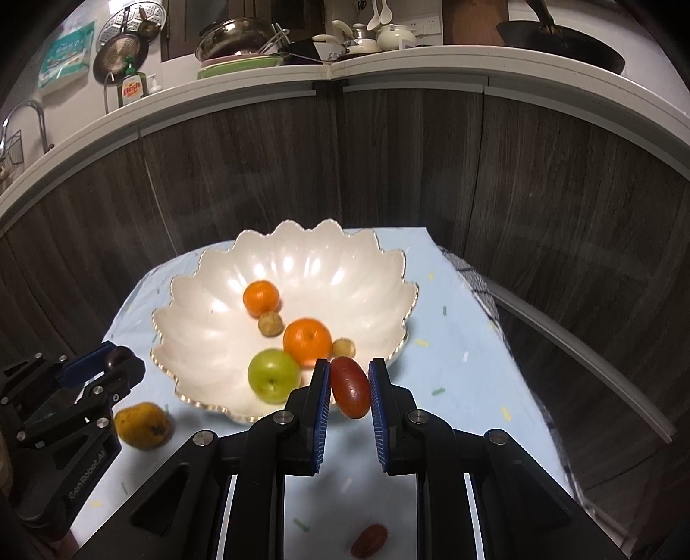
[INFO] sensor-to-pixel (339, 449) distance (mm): 196
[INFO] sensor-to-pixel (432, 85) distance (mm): 315
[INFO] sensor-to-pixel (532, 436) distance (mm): 173
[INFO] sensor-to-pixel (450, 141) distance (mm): 355
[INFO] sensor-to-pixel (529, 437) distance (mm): 174
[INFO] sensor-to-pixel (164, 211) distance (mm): 425
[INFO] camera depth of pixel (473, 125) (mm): 306
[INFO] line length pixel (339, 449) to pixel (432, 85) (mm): 510
